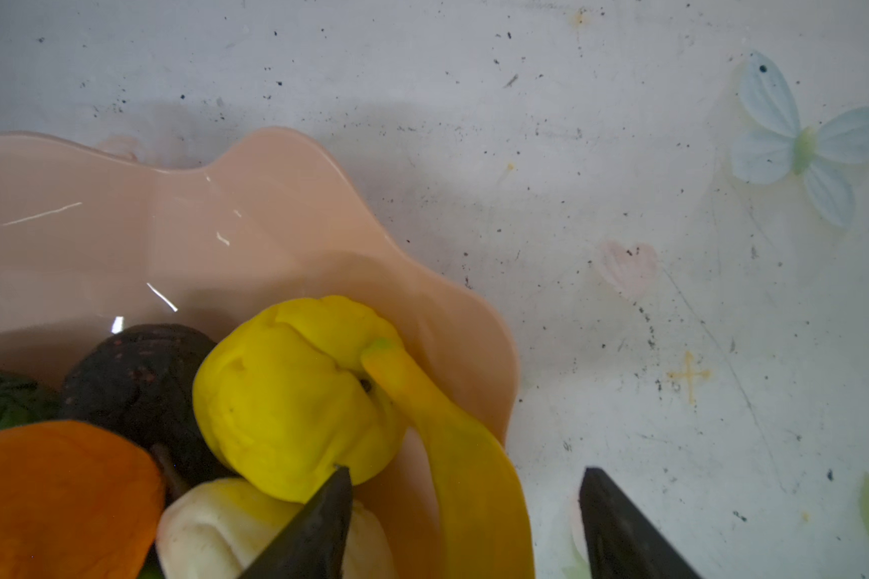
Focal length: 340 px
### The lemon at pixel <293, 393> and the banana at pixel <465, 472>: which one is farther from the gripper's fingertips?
lemon

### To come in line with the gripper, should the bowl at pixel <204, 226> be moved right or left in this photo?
right

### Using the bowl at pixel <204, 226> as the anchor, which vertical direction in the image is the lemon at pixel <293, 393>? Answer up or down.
down

